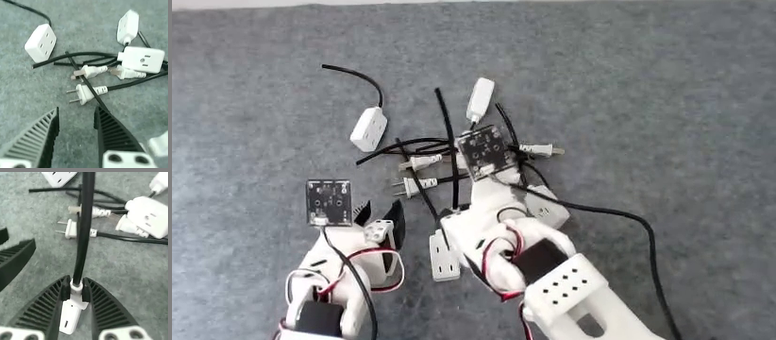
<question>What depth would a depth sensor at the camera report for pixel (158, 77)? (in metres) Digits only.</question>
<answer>0.223</answer>
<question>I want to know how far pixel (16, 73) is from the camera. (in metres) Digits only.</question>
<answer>0.187</answer>
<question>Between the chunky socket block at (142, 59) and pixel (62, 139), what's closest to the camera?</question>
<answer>pixel (62, 139)</answer>
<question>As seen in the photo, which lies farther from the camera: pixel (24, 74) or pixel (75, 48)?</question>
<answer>pixel (75, 48)</answer>
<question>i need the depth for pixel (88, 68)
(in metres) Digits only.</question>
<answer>0.184</answer>
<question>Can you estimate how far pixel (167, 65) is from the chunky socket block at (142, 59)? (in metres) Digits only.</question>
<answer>0.039</answer>
